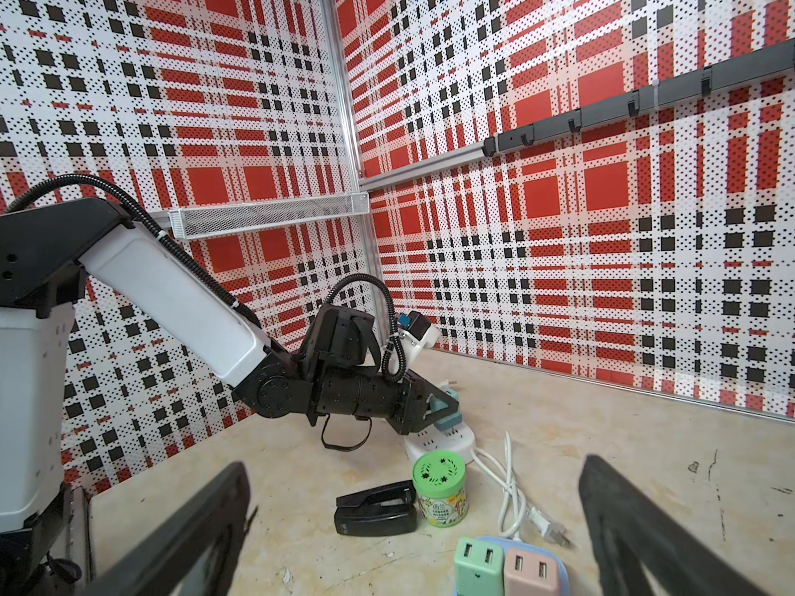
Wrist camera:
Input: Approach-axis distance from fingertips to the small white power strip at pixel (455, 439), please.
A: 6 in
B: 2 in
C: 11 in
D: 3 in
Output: C
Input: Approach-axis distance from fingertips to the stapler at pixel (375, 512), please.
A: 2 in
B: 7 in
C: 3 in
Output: B
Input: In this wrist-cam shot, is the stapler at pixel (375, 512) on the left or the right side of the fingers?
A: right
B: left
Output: B
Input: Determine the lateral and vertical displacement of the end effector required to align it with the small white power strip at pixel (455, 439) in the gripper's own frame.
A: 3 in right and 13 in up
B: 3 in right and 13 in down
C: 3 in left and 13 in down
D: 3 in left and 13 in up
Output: B
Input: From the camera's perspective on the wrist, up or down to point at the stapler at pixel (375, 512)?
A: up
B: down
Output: B
